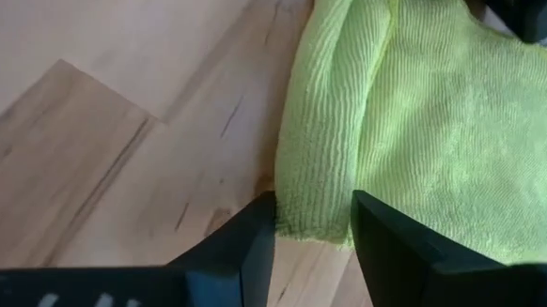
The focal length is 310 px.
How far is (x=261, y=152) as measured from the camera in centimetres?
12.1

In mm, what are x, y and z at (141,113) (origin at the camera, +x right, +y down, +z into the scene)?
(-47, -14, 110)

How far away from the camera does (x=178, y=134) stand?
0.112 m

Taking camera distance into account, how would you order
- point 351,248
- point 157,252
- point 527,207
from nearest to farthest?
point 157,252 → point 351,248 → point 527,207

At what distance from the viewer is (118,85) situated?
0.110 meters

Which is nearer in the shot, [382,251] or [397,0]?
[382,251]

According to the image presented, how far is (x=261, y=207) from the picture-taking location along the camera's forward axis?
0.089 meters

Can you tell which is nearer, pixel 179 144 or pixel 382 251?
pixel 382 251

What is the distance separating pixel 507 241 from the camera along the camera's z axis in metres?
0.136

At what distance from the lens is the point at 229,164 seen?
116 millimetres

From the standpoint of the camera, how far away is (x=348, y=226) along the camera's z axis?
0.341ft

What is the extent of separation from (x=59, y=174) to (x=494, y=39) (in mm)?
214

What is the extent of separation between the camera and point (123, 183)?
10.3 centimetres

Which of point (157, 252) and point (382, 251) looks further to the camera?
point (157, 252)

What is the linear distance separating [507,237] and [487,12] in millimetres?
126

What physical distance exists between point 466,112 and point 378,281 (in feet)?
0.351

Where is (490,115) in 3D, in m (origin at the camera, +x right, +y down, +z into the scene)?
(0.111, -0.019, 0.150)

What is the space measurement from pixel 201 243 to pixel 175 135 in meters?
0.055

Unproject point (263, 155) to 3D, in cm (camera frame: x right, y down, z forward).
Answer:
(-0.4, 0.1, 12.1)

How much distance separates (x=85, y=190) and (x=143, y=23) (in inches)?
2.56

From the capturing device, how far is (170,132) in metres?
0.112

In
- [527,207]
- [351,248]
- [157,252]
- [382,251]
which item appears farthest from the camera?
[527,207]

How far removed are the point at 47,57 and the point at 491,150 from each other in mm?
191
